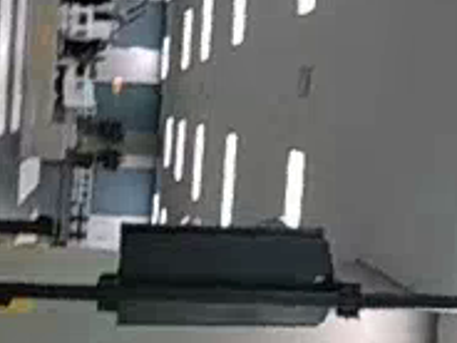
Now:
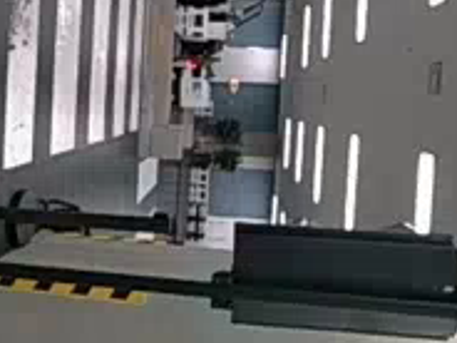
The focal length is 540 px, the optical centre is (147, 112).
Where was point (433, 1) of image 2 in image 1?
[302, 9]
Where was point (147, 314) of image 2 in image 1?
[31, 321]
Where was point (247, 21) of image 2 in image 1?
[130, 21]
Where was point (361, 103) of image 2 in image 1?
[238, 104]
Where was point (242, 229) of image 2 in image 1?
[128, 230]
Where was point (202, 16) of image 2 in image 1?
[86, 14]
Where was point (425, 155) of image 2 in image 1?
[295, 152]
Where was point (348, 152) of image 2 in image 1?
[226, 151]
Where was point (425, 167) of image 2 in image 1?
[295, 164]
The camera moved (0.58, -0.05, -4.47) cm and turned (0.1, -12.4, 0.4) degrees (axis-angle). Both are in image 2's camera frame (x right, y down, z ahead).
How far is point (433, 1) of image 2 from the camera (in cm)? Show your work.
In image 1: (302, 9)
Lens distortion: small
Corrected for the turn = (302, 9) rotated by (-0.1, 12.4, -0.4) degrees = (438, -1)
Disparity in x = 438 - 433 = 5 px, too small to triangulate
Depth by eye ≈ 426.2 cm
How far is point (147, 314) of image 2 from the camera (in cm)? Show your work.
In image 1: (31, 321)
Lens distortion: small
Corrected for the turn = (31, 321) rotated by (-0.1, 12.4, -0.4) degrees = (151, 318)
Disparity in x = 151 - 147 = 4 px, too small to triangulate
Depth by eye ≈ 250.1 cm
